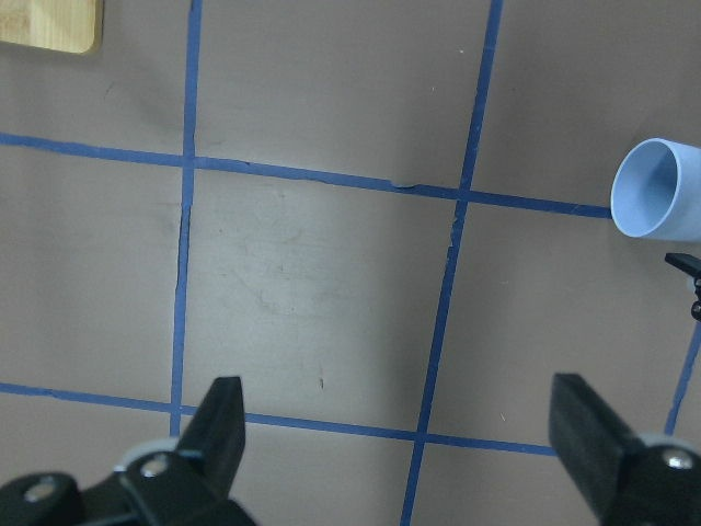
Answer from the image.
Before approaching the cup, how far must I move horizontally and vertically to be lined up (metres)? 0.228 m right / 0.040 m up
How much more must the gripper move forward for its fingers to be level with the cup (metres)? 0.284 m
